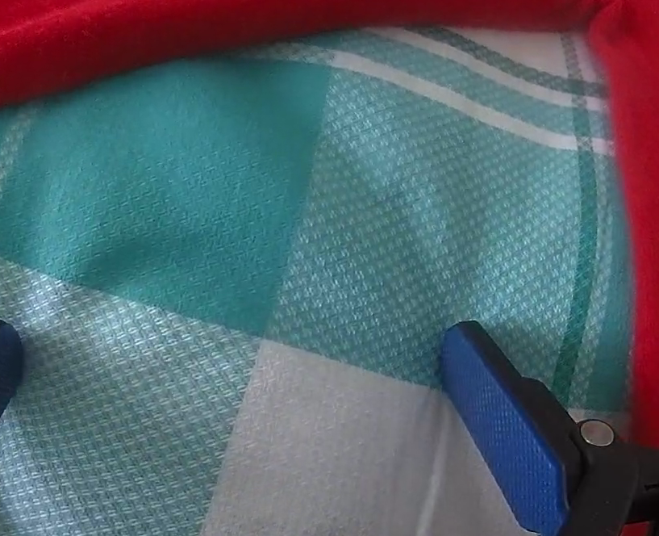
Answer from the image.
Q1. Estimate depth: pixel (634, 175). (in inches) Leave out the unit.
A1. 4.7

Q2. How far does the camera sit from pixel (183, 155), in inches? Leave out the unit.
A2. 4.3

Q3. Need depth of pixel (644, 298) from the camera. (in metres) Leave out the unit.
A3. 0.114

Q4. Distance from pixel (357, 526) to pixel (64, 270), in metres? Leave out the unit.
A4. 0.087

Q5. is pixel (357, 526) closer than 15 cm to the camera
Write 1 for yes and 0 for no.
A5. 1

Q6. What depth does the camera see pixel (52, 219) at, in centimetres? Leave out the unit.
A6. 10.3

